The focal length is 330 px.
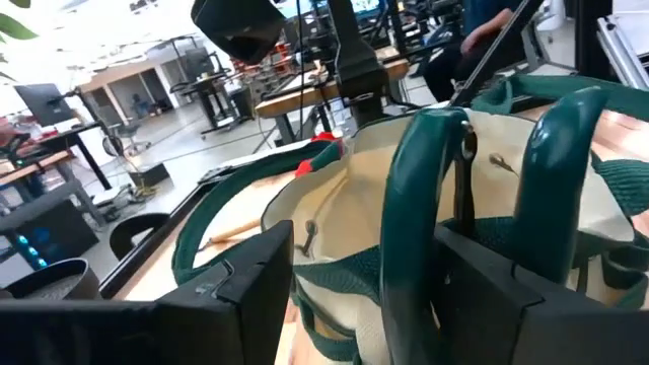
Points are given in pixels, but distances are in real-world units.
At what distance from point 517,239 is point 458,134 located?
0.032 m

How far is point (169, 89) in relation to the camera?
206.43 inches

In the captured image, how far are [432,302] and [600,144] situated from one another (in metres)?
0.447

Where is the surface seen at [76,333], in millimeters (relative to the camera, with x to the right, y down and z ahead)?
(-27, 16, 35)

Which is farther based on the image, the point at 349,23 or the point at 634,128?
the point at 349,23

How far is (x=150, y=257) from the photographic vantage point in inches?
19.95

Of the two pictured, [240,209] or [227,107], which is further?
[227,107]

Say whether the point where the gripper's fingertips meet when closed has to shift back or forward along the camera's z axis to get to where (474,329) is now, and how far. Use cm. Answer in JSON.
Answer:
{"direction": "back", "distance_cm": 3.6}

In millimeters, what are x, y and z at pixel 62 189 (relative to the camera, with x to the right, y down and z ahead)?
(-2619, 38, 3210)

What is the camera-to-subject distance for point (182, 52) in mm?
5103

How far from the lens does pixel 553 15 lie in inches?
21.81

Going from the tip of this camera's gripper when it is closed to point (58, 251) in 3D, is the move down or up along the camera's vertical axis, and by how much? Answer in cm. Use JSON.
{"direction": "down", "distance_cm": 59.2}

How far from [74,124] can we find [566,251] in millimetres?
4634

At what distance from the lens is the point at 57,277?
0.322 meters

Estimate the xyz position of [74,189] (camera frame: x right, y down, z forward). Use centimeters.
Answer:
(-259.9, 4.0, 334.2)

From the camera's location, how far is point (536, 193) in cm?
8.0

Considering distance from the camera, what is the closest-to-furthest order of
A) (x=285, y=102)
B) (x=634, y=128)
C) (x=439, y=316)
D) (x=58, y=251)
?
(x=439, y=316), (x=634, y=128), (x=285, y=102), (x=58, y=251)

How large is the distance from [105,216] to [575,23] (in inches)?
173.86

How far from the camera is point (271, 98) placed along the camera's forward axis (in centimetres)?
179.3

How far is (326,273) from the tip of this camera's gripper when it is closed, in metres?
0.014

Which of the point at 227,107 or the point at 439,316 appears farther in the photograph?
the point at 227,107

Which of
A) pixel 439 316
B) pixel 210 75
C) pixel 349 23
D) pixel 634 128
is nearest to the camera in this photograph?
pixel 439 316

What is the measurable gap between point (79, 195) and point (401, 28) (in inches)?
139.16

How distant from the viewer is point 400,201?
0.255 feet

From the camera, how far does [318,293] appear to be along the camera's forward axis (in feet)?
0.370

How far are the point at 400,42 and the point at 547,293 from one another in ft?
7.399

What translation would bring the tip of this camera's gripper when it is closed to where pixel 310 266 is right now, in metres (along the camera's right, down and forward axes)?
(-0.015, 0.008, 0.001)
